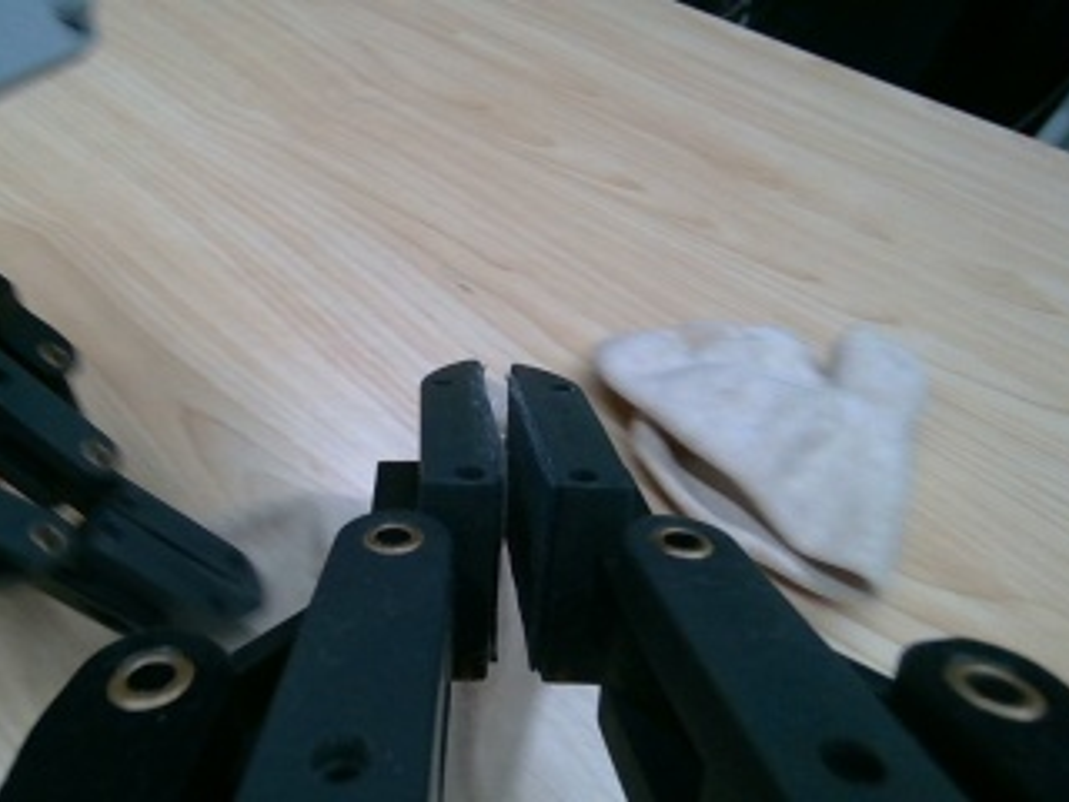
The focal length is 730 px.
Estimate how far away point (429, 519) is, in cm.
7.2
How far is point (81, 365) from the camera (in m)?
0.22
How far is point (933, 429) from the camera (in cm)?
24.1
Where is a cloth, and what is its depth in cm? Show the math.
Location: (770, 436)
Opposite edges: (640, 458), (910, 465)
Size in pixels = sqrt((910 - 640)^2 + (465 - 458)^2) = 270 px
Actual size ≈ 7.3 cm
Depth = focal length * actual size / size in pixels = 730 * 7.3 / 270 = 19.7 cm
